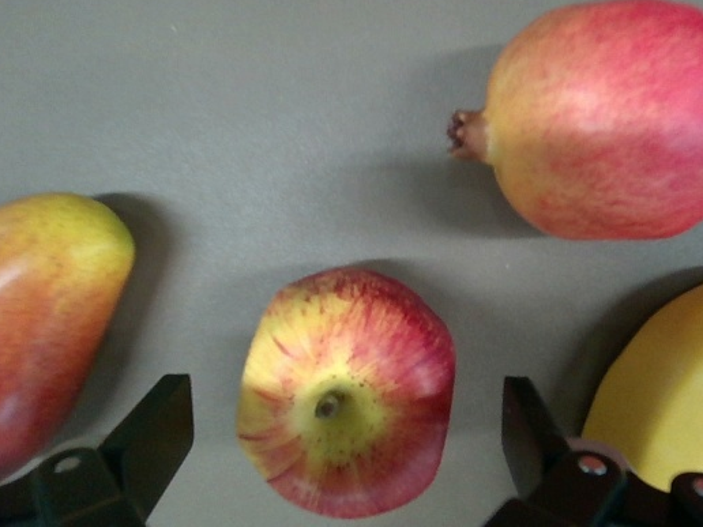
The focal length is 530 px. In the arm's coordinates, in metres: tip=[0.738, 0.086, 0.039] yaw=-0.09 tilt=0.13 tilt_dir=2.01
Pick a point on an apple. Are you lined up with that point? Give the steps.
Apple: at (346, 388)
Spot straight below the gripper: (347, 405)
Error right in the image ~ 0.002 m
Error up in the image ~ 0.011 m
Image right, in the arm's axes = (cos(yaw), sin(yaw)) = (cos(-0.09), sin(-0.09)) = (0.996, -0.090)
Image up, in the arm's axes = (-sin(yaw), cos(yaw)) = (0.090, 0.996)
Move = error right * image right + error up * image up = 0.002 * (0.996, -0.090) + 0.011 * (0.090, 0.996) = (0.003, 0.011) m
Target = tip + move = (0.738, 0.086) + (0.003, 0.011) = (0.741, 0.097) m
Distance to move = sqrt(0.003**2 + 0.011**2) = 0.011 m
Lined up (within 0.02 m)? 0.011 < 0.02, so yes
